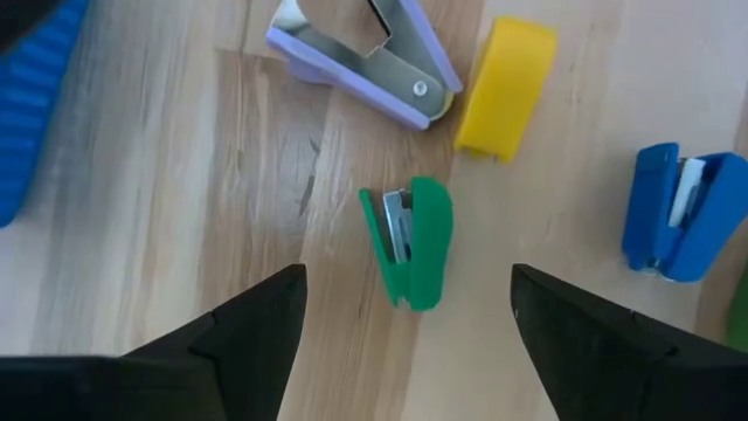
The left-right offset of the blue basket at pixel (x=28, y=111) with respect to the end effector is 116 millimetres to the left.
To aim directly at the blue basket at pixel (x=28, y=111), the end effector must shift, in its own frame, up.
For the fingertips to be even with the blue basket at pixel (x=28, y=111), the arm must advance 21 millimetres.
